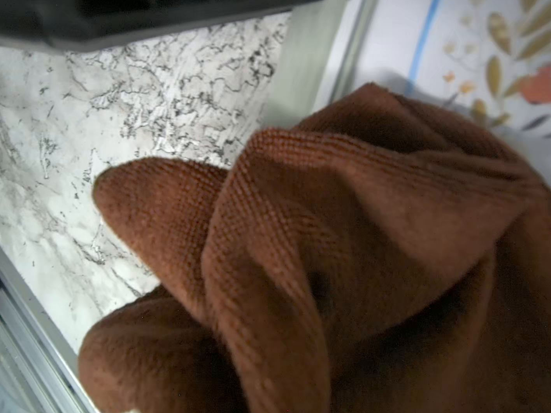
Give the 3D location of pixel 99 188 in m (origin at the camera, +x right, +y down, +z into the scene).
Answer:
(-0.049, -0.005, 0.072)

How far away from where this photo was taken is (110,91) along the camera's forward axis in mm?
146

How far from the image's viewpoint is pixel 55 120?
168 millimetres

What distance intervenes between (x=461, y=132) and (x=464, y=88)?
0.01 m

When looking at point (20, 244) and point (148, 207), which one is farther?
point (20, 244)

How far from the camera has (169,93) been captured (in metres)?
0.13

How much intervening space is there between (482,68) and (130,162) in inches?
4.24

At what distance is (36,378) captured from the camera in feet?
0.70

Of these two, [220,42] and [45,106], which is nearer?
[220,42]

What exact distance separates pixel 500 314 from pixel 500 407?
2.6cm

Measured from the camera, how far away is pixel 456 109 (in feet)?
0.27

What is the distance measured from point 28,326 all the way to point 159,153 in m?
0.20

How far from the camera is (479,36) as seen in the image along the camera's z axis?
7.8 centimetres

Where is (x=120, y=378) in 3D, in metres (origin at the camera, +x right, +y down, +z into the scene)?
(-0.038, 0.039, 0.065)

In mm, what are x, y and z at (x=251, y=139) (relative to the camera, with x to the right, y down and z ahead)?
(-7, -18, 75)

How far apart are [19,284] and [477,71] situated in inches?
12.45

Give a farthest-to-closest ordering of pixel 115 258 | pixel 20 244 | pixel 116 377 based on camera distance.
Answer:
pixel 20 244 → pixel 115 258 → pixel 116 377

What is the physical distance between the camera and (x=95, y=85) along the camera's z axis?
0.15 m

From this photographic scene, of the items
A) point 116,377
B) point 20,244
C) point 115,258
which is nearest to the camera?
point 116,377

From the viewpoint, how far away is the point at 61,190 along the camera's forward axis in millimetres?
173

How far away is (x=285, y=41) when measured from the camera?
10.1 centimetres

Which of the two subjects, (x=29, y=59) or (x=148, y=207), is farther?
(x=29, y=59)

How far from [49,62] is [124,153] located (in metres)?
0.09
